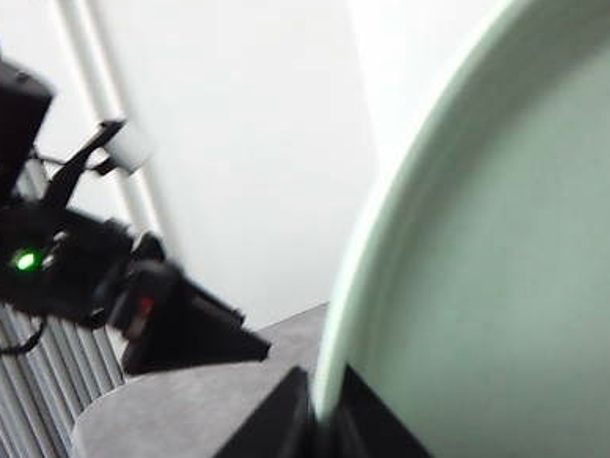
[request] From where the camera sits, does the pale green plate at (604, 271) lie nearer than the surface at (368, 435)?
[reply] No
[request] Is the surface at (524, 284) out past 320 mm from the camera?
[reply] No
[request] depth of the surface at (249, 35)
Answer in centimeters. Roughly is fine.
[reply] 117 cm
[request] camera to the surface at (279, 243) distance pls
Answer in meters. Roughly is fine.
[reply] 1.31 m
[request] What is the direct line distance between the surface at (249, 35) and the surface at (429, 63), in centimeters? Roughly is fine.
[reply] 30 cm
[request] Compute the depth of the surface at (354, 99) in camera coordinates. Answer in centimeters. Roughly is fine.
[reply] 128 cm
